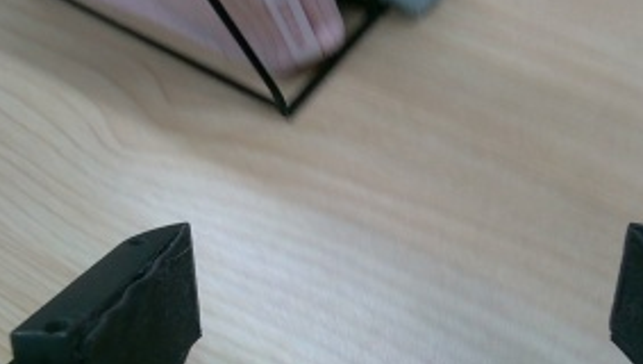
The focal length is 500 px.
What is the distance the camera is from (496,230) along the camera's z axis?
152mm

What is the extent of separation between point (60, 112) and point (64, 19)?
0.194 ft

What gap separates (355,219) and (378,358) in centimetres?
4.6

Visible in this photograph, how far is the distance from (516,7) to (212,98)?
0.133m

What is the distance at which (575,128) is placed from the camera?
17.2 centimetres

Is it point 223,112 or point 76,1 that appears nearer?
point 223,112

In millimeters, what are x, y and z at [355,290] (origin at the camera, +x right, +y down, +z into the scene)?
(11, 33, 150)

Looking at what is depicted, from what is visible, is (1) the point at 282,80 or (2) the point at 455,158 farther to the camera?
(1) the point at 282,80

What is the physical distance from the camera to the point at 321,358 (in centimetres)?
14.1

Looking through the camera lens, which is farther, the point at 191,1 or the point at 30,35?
the point at 30,35

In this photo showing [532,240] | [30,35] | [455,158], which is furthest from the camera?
[30,35]

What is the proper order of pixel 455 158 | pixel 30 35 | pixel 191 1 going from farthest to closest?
pixel 30 35, pixel 191 1, pixel 455 158

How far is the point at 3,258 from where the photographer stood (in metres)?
0.180

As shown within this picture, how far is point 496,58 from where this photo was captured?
7.70 inches

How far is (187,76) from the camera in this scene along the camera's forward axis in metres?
0.214

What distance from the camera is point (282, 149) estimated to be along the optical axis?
185 millimetres

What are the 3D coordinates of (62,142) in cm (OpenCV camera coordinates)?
(-10.2, -1.5, 20.5)

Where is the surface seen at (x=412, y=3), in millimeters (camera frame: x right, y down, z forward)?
(38, -74, 208)

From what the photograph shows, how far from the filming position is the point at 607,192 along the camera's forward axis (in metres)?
0.152

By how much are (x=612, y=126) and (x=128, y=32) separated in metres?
0.206

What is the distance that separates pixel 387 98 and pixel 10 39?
180 mm

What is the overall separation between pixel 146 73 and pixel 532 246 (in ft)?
0.555

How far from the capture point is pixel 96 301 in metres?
0.068
